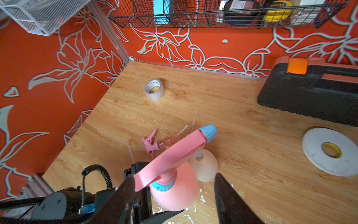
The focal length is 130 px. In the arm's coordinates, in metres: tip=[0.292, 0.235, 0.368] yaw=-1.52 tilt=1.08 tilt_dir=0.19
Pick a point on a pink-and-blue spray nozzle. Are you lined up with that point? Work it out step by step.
Pink-and-blue spray nozzle: at (180, 151)
Going straight down, the gripper lands at: (196, 192)
Gap right in the image ~ 0.001 m
Gap up in the image ~ 0.024 m
Image right, in the arm's axes = (cos(yaw), sin(yaw)) = (cos(-1.52), sin(-1.52)) = (0.051, -0.999)
Image up, in the arm's axes = (-sin(yaw), cos(yaw)) = (0.999, 0.051)
Move = gap right * image right + gap up * image up = 0.001 * (0.051, -0.999) + 0.024 * (0.999, 0.051) = (0.024, 0.000) m
New position = tip + move = (0.292, 0.235) + (0.024, 0.000) = (0.316, 0.235) m
Distance to move = sqrt(0.024**2 + 0.000**2) = 0.024 m
Lined up (within 0.02 m)? 0.024 >= 0.02, so no
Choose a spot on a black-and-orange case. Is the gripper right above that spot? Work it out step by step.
Black-and-orange case: at (310, 93)
Going straight down, the gripper lands at: (196, 192)
Gap right in the image ~ 0.302 m
Gap up in the image ~ 0.206 m
Image right, in the arm's axes = (cos(yaw), sin(yaw)) = (cos(-1.52), sin(-1.52)) = (0.051, -0.999)
Image up, in the arm's axes = (-sin(yaw), cos(yaw)) = (0.999, 0.051)
Move = gap right * image right + gap up * image up = 0.302 * (0.051, -0.999) + 0.206 * (0.999, 0.051) = (0.221, -0.291) m
New position = tip + move = (0.292, 0.235) + (0.221, -0.291) = (0.513, -0.056) m
Distance to move = sqrt(0.221**2 + (-0.291)**2) = 0.365 m
Lined up (within 0.02 m)? 0.365 >= 0.02, so no
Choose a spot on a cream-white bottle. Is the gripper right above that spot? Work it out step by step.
Cream-white bottle: at (205, 166)
Going straight down, the gripper lands at: (196, 192)
Gap right in the image ~ 0.017 m
Gap up in the image ~ 0.054 m
Image right, in the arm's axes = (cos(yaw), sin(yaw)) = (cos(-1.52), sin(-1.52)) = (0.051, -0.999)
Image up, in the arm's axes = (-sin(yaw), cos(yaw)) = (0.999, 0.051)
Move = gap right * image right + gap up * image up = 0.017 * (0.051, -0.999) + 0.054 * (0.999, 0.051) = (0.055, -0.014) m
New position = tip + move = (0.292, 0.235) + (0.055, -0.014) = (0.347, 0.221) m
Distance to move = sqrt(0.055**2 + (-0.014)**2) = 0.057 m
Lined up (within 0.02 m)? 0.057 >= 0.02, so no
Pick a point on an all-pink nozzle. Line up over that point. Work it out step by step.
All-pink nozzle: at (150, 144)
Going straight down, the gripper lands at: (196, 192)
Gap right in the image ~ -0.186 m
Gap up in the image ~ 0.158 m
Image right, in the arm's axes = (cos(yaw), sin(yaw)) = (cos(-1.52), sin(-1.52)) = (0.051, -0.999)
Image up, in the arm's axes = (-sin(yaw), cos(yaw)) = (0.999, 0.051)
Move = gap right * image right + gap up * image up = -0.186 * (0.051, -0.999) + 0.158 * (0.999, 0.051) = (0.148, 0.194) m
New position = tip + move = (0.292, 0.235) + (0.148, 0.194) = (0.440, 0.429) m
Distance to move = sqrt(0.148**2 + 0.194**2) = 0.244 m
Lined up to begin with (within 0.02 m)? 0.244 >= 0.02, so no
